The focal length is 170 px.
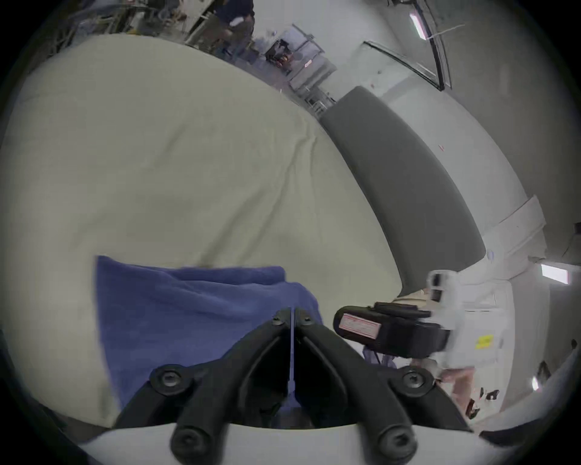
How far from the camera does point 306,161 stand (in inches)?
23.17

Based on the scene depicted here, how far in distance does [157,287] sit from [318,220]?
38.0cm

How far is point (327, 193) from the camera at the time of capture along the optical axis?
57.5cm

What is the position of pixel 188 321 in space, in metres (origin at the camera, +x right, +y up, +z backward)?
(-0.109, -0.095, -0.148)

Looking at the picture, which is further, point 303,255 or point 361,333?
point 303,255

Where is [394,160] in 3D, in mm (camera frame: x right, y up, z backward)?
(605, 424, -835)

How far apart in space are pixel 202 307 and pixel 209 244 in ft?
0.279

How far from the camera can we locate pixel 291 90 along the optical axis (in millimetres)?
4796

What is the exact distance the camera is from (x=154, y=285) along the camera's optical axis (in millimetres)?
139

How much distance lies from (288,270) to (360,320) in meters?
0.156

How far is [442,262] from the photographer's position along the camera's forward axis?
62.9cm

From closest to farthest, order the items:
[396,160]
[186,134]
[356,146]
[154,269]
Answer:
[154,269]
[186,134]
[396,160]
[356,146]

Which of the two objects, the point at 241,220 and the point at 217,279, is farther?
the point at 241,220

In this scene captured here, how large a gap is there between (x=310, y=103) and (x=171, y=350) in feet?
24.326

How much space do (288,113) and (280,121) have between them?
24.3 centimetres

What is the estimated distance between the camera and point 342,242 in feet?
1.587

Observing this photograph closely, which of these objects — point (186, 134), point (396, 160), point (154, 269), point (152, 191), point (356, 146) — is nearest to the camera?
point (154, 269)

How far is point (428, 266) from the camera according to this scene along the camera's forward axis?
680 mm

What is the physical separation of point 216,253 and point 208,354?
0.128 m

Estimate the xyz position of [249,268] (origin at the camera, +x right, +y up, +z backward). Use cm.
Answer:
(-5.8, -4.9, -23.3)

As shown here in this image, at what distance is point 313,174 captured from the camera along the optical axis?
57.0 cm

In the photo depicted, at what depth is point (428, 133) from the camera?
14.411ft

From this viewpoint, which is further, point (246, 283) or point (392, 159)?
point (392, 159)
